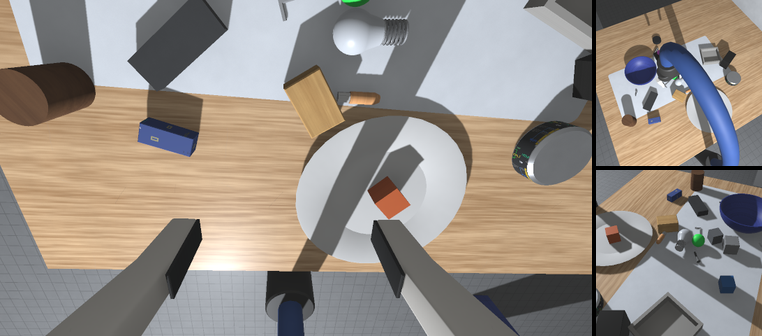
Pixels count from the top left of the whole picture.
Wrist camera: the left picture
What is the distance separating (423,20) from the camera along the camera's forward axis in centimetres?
30.4

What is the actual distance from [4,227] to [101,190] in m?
1.273

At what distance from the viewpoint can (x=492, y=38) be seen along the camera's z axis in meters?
0.315

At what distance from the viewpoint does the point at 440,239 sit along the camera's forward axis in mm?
448

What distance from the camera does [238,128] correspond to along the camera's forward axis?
1.143 ft

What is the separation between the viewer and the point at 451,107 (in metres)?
0.350

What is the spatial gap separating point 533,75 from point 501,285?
158.9 centimetres

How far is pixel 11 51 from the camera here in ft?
0.979

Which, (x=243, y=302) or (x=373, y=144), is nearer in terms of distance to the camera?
(x=373, y=144)

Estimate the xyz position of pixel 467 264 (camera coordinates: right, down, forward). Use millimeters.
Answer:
(307, 172, 477)

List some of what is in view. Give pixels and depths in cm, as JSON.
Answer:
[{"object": "bulb", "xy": [367, 31], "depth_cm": 26.7}, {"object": "box", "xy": [168, 137], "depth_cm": 32.3}, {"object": "hex key", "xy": [282, 9], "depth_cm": 28.9}, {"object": "plug", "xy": [358, 97], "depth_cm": 32.4}, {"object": "cube", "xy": [388, 198], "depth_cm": 36.0}, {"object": "plate", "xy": [363, 164], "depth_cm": 37.6}]

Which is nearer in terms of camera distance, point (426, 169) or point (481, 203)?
point (426, 169)

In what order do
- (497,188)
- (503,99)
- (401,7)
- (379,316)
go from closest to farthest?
1. (401,7)
2. (503,99)
3. (497,188)
4. (379,316)

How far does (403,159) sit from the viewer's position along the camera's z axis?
375 mm

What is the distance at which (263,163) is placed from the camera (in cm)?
37.2

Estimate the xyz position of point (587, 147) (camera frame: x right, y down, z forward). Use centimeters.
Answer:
(37.9, -2.7, 34.5)

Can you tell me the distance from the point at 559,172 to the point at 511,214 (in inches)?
3.91

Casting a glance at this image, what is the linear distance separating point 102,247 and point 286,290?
306 mm
